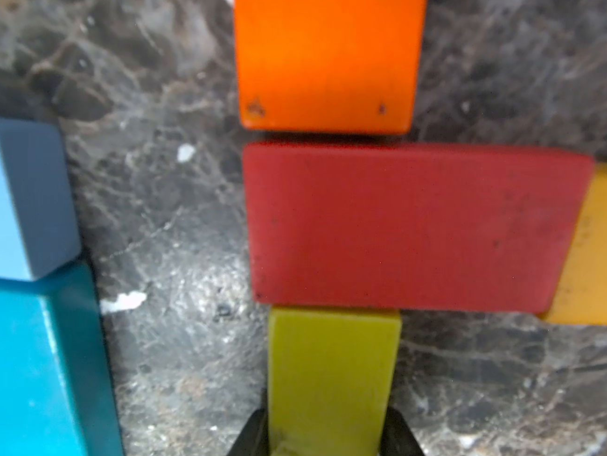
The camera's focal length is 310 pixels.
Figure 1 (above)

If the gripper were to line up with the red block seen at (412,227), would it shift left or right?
Right
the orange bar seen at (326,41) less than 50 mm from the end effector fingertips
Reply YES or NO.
NO
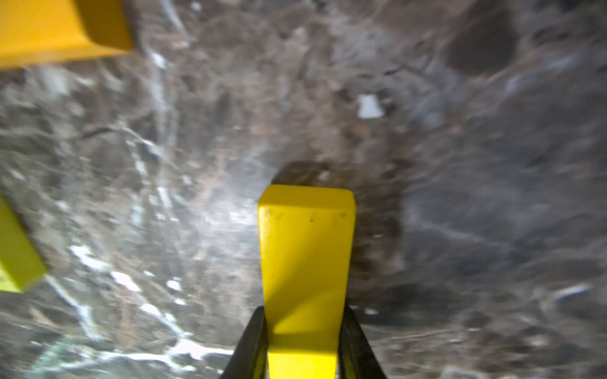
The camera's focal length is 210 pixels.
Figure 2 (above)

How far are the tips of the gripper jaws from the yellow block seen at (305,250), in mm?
43 mm
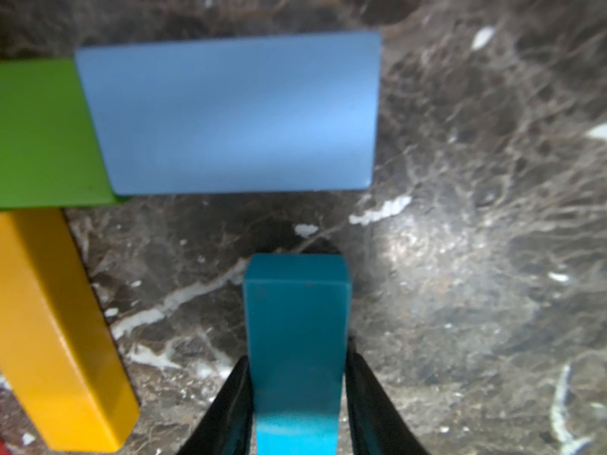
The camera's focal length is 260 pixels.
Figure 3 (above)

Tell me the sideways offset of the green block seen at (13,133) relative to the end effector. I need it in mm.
Left 63 mm
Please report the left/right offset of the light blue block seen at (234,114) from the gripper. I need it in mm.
Left 13 mm
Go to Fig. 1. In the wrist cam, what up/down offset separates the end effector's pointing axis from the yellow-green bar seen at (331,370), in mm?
Up 30 mm
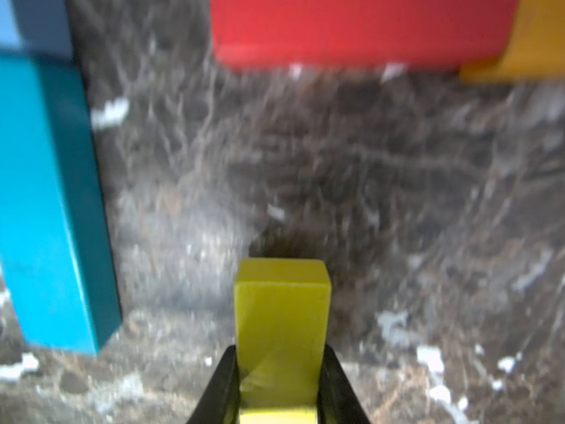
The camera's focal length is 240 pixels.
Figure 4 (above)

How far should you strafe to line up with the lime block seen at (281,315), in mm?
Right 1 mm
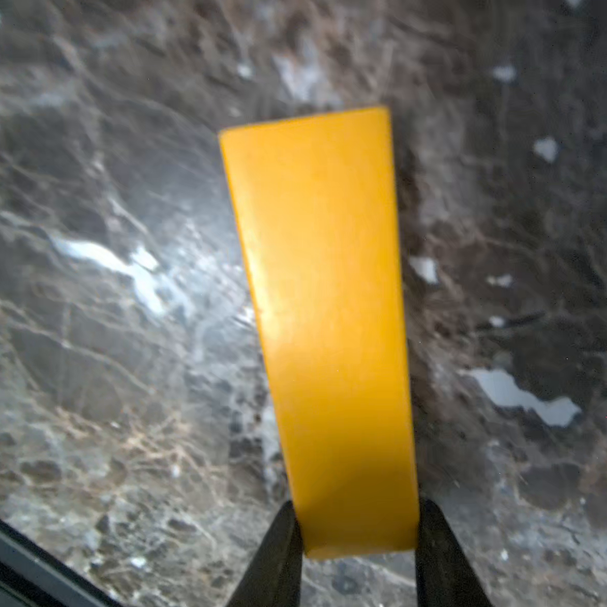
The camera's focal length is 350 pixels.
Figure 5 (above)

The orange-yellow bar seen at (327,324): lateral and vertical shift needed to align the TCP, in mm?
Left 6 mm; up 55 mm
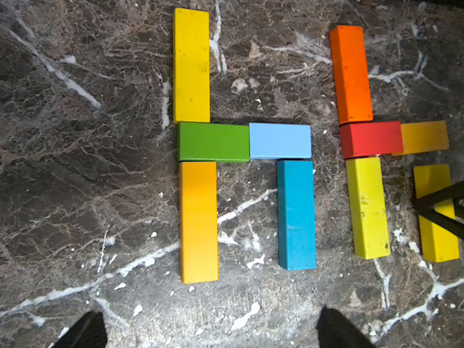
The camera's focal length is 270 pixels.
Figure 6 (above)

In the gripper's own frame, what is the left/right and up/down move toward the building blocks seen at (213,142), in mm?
Right 5 mm; up 3 mm
